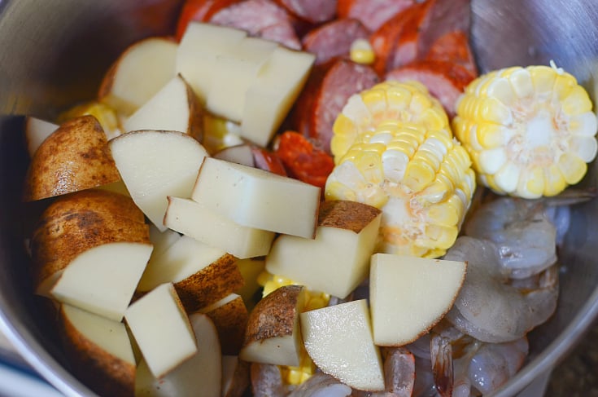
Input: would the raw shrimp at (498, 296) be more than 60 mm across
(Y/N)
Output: N
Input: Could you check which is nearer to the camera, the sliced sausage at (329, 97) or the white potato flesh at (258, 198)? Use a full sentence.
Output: Of the sliced sausage at (329, 97) and the white potato flesh at (258, 198), the camera is closer to the white potato flesh.
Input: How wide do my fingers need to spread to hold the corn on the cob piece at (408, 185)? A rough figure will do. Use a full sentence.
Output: The real width of the corn on the cob piece at (408, 185) is roughly 48 mm.
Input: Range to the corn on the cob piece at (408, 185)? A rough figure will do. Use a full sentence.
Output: The distance between the lens and the corn on the cob piece at (408, 185) is 277 mm.
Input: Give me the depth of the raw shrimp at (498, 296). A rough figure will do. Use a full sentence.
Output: The raw shrimp at (498, 296) sits 271 mm from the camera.
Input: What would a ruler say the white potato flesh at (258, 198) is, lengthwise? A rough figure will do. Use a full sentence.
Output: The actual length of the white potato flesh at (258, 198) is close to 40 mm.
